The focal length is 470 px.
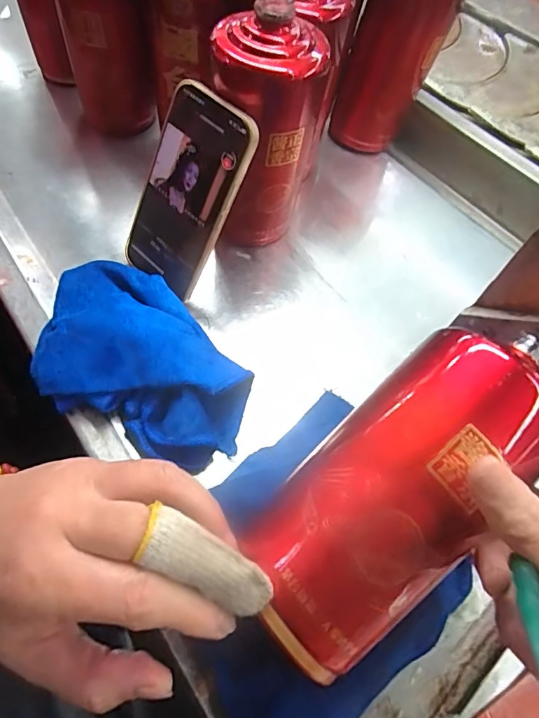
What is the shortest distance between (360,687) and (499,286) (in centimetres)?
22.7

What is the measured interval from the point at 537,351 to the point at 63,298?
12.69 inches

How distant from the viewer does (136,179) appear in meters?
0.449

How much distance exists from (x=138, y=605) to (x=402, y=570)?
0.109 meters

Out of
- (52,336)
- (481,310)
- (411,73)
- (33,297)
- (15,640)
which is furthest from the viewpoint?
(411,73)

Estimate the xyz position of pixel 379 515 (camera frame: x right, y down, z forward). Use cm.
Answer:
(4.7, 6.6, 21.4)

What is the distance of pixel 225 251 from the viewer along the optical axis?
41.8cm

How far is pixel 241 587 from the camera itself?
0.202 metres

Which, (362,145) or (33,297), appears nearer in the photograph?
(33,297)

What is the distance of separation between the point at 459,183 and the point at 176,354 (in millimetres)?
391

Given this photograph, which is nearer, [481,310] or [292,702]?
[292,702]

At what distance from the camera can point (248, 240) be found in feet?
1.349

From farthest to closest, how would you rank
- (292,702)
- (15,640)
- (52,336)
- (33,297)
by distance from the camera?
(33,297), (52,336), (292,702), (15,640)

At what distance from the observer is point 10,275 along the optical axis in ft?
1.232

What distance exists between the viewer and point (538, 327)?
10.23 inches

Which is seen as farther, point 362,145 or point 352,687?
point 362,145

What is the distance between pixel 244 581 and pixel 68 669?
0.079 m

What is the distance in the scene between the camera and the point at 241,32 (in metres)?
0.287

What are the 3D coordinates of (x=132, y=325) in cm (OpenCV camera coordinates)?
(-9.6, -2.6, 32.0)

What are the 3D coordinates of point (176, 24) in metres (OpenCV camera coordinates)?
(-0.075, -0.268, 0.341)

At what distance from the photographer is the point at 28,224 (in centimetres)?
41.1

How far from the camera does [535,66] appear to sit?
20.90 inches

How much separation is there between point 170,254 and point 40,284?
114 millimetres
